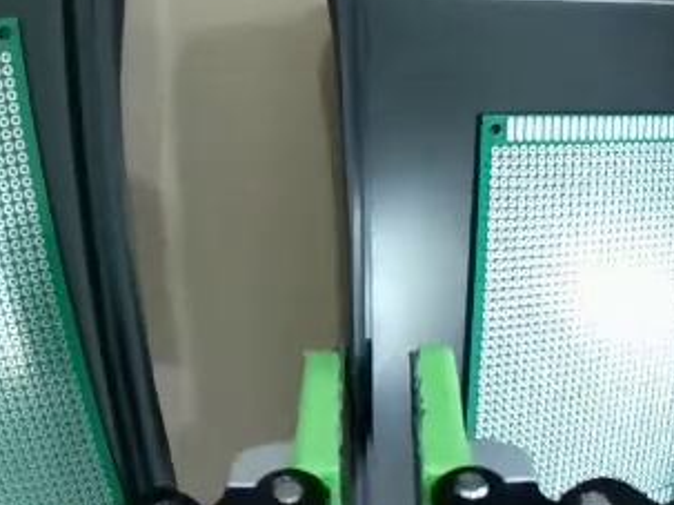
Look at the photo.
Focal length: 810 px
depth of the spot at x=83, y=243
Measure in cm. Round it.
The camera is 16 cm from the spot at x=83, y=243.
Pick the nearer of the spot at x=570, y=54 and the spot at x=572, y=437.
The spot at x=570, y=54, by the look of it.
Where along the depth axis is the spot at x=497, y=208, counting from the camera? Measure in cm. Round it.
Around 18 cm.
Report the point-to-point distance between the spot at x=308, y=225 and the spot at x=497, y=208. Measure in cm. Round it.
About 4 cm.
Give me the range from the camera to the spot at x=245, y=432. Measure in cm. Round it.
The spot at x=245, y=432 sits about 19 cm away.
I'd like the distance from the camera to the spot at x=308, y=225. Measure in cm. Round it.
Estimated at 18 cm.
